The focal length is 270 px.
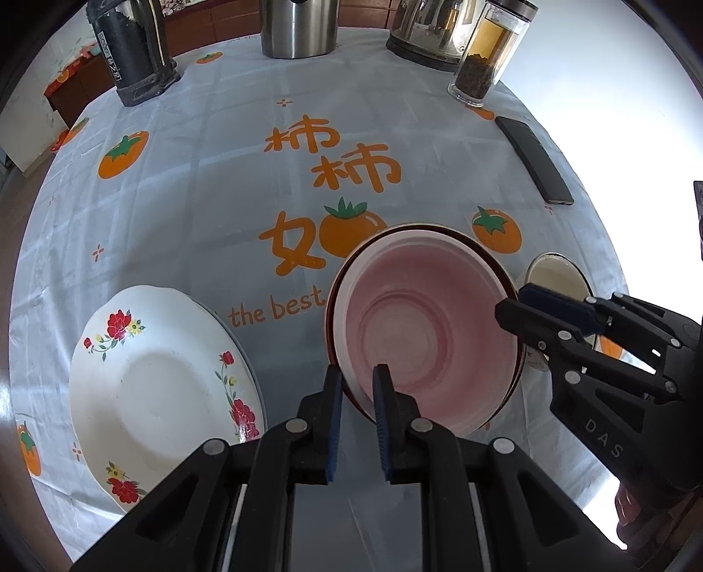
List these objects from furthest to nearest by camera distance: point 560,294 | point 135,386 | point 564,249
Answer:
1. point 564,249
2. point 135,386
3. point 560,294

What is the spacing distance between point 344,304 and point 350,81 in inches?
13.82

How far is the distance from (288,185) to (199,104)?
0.229 meters

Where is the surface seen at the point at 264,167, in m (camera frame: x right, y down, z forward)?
(-0.087, -0.131, 0.227)

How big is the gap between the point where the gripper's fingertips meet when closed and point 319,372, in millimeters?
63

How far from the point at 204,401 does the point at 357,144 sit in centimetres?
27.1

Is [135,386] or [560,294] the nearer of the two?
[560,294]

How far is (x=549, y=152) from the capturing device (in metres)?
0.308

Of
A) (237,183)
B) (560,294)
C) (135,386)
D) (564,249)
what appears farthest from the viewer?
(564,249)

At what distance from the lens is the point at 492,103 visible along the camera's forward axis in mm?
322

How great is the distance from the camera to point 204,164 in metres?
0.223

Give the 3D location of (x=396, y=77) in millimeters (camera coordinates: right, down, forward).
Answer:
(65, -345, 302)

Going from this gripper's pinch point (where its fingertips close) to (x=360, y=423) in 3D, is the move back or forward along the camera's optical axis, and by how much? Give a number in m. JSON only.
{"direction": "forward", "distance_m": 0.050}

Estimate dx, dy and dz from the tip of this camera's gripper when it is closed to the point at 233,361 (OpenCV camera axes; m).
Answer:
(-0.070, -0.001, 0.012)

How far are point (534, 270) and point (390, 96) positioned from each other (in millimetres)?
287

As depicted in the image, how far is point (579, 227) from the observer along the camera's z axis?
0.269 m

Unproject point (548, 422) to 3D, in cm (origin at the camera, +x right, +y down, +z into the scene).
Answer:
(19.1, 11.7, 19.5)

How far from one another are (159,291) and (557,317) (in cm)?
25.0

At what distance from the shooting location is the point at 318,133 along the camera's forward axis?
24.6cm

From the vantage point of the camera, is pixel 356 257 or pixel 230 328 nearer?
pixel 356 257

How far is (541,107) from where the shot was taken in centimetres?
37.0

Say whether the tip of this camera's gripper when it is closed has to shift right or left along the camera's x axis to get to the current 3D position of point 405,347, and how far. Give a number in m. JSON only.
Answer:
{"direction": "right", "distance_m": 0.034}

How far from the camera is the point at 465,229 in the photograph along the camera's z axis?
0.234 metres

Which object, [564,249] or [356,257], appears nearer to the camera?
[356,257]

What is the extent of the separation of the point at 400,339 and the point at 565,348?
0.343 ft

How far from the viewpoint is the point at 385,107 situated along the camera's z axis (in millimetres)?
272

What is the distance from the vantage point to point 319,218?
0.218 meters
